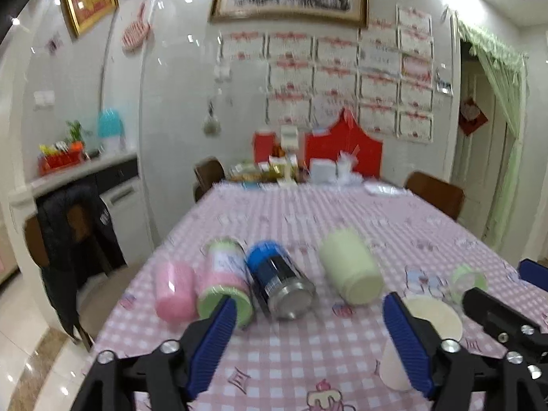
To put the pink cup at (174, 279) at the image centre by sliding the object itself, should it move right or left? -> right
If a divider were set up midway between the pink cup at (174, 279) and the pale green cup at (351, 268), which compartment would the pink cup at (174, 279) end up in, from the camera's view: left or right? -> left
